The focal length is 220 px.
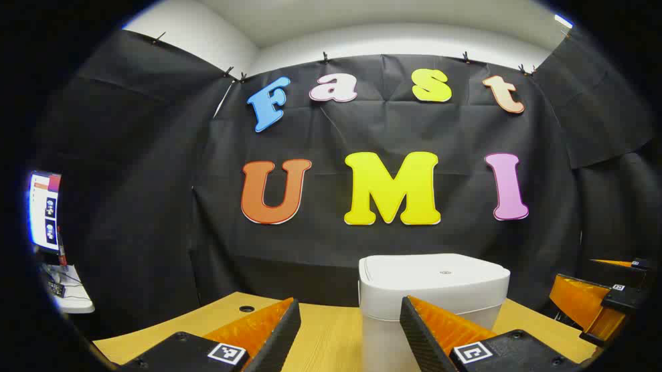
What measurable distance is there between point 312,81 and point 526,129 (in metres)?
1.045

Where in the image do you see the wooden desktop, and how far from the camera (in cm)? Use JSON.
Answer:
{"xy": [324, 367], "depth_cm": 28.8}

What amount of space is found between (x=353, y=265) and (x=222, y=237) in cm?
53.9

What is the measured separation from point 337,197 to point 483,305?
62.9 cm

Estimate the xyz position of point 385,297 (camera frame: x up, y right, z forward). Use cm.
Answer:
(-12.7, 5.3, 18.4)

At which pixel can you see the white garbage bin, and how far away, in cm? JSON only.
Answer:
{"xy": [393, 343], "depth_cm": 17.0}

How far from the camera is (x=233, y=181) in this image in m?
0.858

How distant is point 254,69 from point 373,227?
1.339 meters

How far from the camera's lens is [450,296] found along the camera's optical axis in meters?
0.168

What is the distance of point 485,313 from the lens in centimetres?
15.6

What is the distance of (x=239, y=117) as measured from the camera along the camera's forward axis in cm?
97.2

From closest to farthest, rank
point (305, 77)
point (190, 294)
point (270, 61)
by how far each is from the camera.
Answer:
point (190, 294)
point (305, 77)
point (270, 61)

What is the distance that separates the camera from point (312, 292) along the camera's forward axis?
2.175ft

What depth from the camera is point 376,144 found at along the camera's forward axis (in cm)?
79.6

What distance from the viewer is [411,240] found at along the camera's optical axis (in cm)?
67.1

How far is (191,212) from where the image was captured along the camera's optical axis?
31.03 inches

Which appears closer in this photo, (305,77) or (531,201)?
(531,201)

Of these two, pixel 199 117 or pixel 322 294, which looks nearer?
pixel 322 294

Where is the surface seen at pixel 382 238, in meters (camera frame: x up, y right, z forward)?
(-0.201, 0.174, 0.689)
